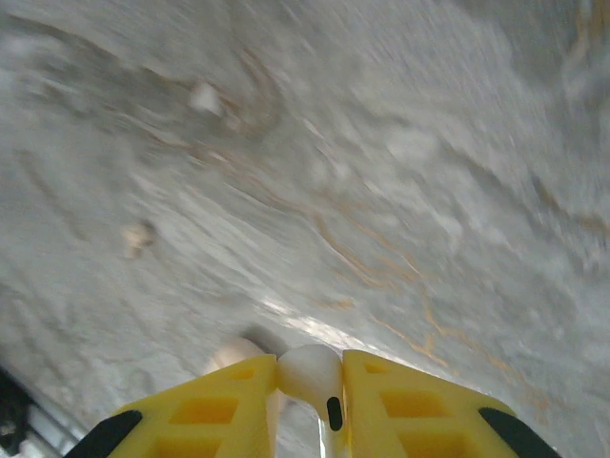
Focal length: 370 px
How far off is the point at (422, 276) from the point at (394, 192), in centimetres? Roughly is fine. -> 4 cm
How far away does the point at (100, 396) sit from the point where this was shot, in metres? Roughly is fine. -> 0.31 m
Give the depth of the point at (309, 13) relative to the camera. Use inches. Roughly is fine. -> 8 in
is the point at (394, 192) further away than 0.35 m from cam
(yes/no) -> no
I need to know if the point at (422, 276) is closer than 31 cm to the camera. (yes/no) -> yes
